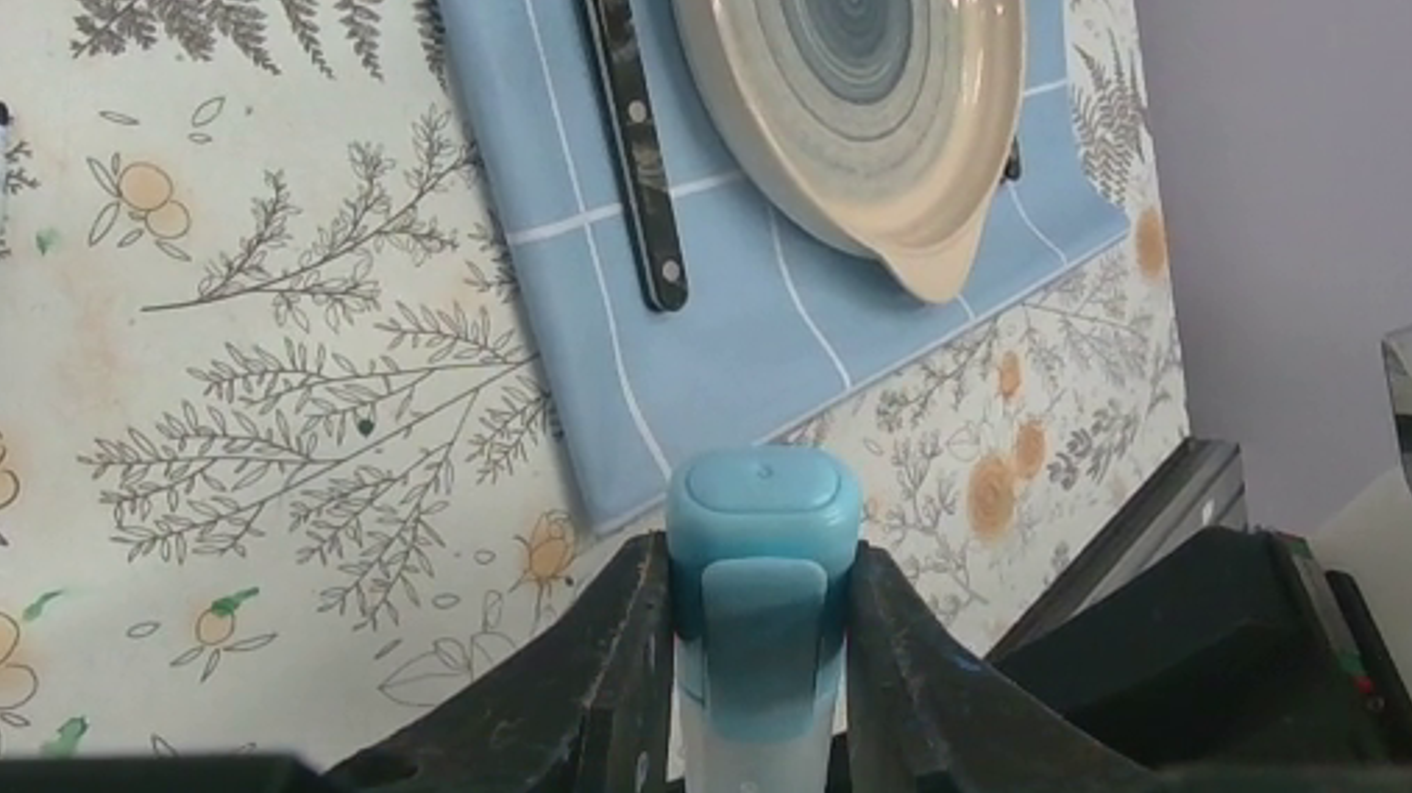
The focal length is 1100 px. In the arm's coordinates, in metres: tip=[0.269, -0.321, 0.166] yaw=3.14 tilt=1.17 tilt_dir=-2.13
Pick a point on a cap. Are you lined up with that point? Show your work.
Cap: pixel (767, 516)
Going straight down, the gripper lands at: (256, 522)
Offset right in the picture ≈ -0.013 m, ignoring height (the point only appears right of the landing spot because of the viewpoint)
Offset up in the picture ≈ 0.008 m
Picture right, in the arm's axes = (cos(yaw), sin(yaw)) = (cos(3.14), sin(3.14)) = (-1.000, 0.002)
Picture up, in the arm's axes = (-sin(yaw), cos(yaw)) = (-0.002, -1.000)
Move = offset right × picture right + offset up × picture up = -0.013 × (-1.000, 0.002) + 0.008 × (-0.002, -1.000) = (0.013, -0.008) m
Goal = tip + move = (0.269, -0.321) + (0.013, -0.008) = (0.282, -0.329) m
Length of the move = √(0.013² + (-0.008)²) = 0.015 m
Lined up (within 0.02 m)? 0.015 < 0.02, so yes
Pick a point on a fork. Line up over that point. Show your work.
Fork: pixel (630, 123)
Going straight down, the gripper lands at: (256, 522)
Offset right in the picture ≈ 0.095 m
Offset up in the picture ≈ 0.107 m
Picture right, in the arm's axes = (cos(yaw), sin(yaw)) = (cos(3.14), sin(3.14)) = (-1.000, 0.002)
Picture up, in the arm's axes = (-sin(yaw), cos(yaw)) = (-0.002, -1.000)
Move = offset right × picture right + offset up × picture up = 0.095 × (-1.000, 0.002) + 0.107 × (-0.002, -1.000) = (-0.095, -0.107) m
Goal = tip + move = (0.269, -0.321) + (-0.095, -0.107) = (0.174, -0.428) m
Length of the move = √((-0.095)² + (-0.107)²) = 0.143 m
Lined up before moving (within 0.02 m)? 0.143 ≥ 0.02, so no
